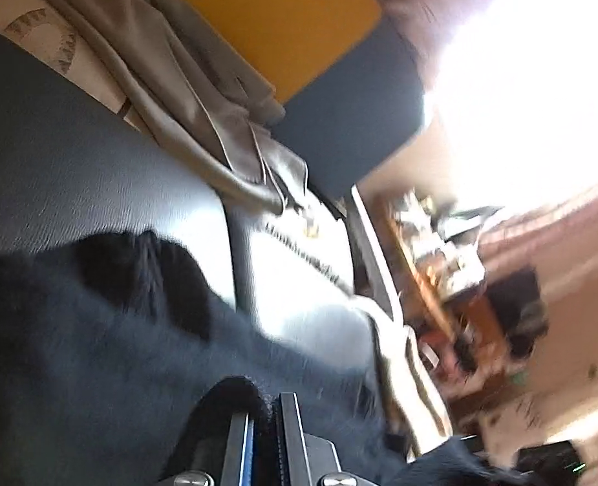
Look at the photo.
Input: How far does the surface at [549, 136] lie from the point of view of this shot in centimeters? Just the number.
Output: 140
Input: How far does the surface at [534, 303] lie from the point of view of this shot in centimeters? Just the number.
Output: 245
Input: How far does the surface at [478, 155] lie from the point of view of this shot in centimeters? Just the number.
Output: 153
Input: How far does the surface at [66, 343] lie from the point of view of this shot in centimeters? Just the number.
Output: 16
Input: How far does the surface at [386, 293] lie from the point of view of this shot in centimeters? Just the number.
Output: 98
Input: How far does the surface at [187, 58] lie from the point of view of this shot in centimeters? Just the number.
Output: 65
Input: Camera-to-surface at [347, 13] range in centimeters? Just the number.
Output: 83
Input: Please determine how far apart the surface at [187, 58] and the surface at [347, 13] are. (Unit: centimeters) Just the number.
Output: 42
